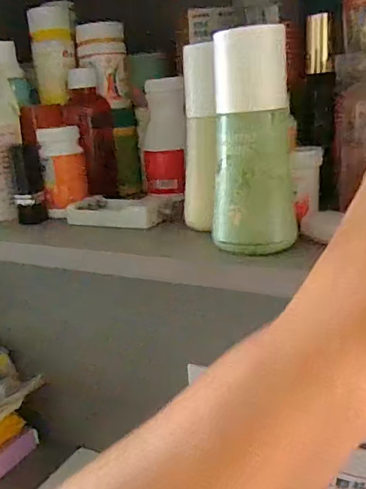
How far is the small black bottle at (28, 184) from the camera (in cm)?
44.8
